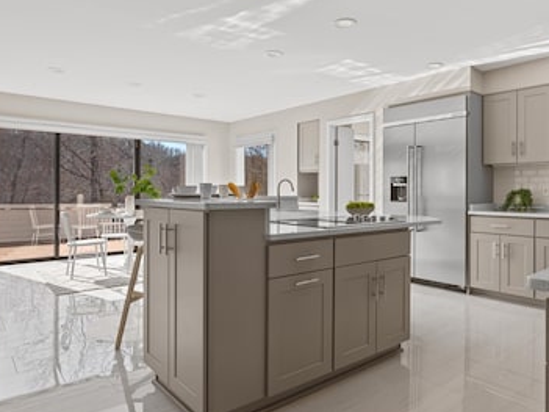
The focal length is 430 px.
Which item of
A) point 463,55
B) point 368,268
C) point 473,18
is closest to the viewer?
point 368,268

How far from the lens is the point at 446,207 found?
475 cm

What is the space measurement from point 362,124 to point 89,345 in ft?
16.1

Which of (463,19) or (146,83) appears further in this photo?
(146,83)

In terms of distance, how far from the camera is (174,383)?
7.45ft

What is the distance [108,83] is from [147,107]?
1477 millimetres

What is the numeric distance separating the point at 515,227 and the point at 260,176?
15.4 feet

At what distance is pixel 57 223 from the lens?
7435 mm

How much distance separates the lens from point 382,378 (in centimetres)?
260

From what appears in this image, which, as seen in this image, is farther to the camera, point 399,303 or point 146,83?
point 146,83

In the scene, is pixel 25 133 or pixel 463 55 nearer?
pixel 463 55

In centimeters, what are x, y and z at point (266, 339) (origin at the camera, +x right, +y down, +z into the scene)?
(-3, 65, 217)

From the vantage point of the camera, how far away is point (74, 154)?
8.27 meters

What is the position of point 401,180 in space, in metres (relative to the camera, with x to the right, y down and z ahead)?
(1.54, -0.31, 5.20)

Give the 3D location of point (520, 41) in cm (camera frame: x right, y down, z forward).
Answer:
(219, -147, 376)

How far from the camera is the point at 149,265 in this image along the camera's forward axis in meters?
2.52

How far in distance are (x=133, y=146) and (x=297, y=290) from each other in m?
6.63

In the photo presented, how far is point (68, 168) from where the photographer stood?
8.25 meters

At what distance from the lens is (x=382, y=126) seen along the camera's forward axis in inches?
215

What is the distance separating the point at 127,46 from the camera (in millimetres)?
4091

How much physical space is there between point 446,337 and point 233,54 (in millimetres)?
3202

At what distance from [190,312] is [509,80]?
4201mm

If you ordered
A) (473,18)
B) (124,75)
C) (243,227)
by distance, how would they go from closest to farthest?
(243,227), (473,18), (124,75)
